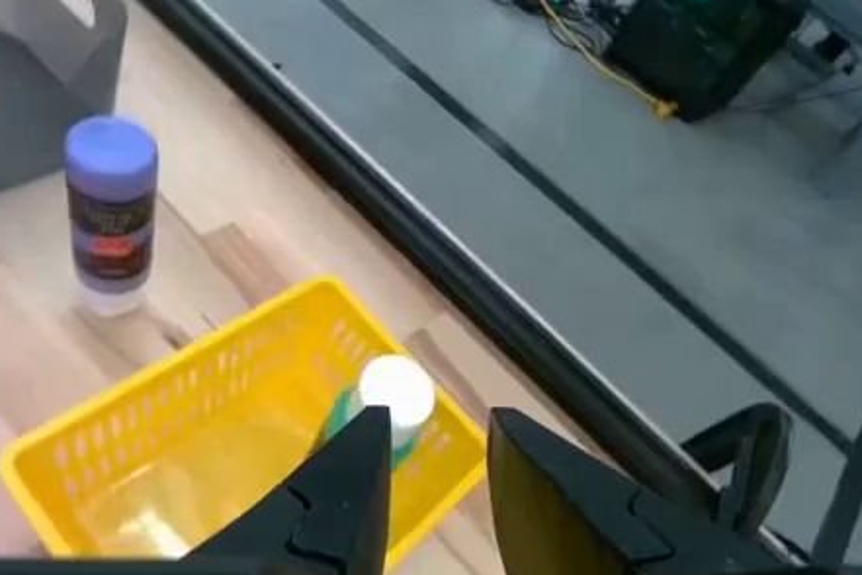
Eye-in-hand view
Prompt: Which is nearer the right edge of the frame, the purple bottle at x=110, y=145 or the white cap at x=395, y=382?
Response: the white cap

Prompt: Starting above the white cap at x=395, y=382, does the gripper need to move left in the image to reach the purple bottle at x=110, y=145?
Response: yes

Prompt: If this image were a map with north pointing up, which of the white cap at x=395, y=382 or the purple bottle at x=110, y=145 would lie further north?
Response: the purple bottle

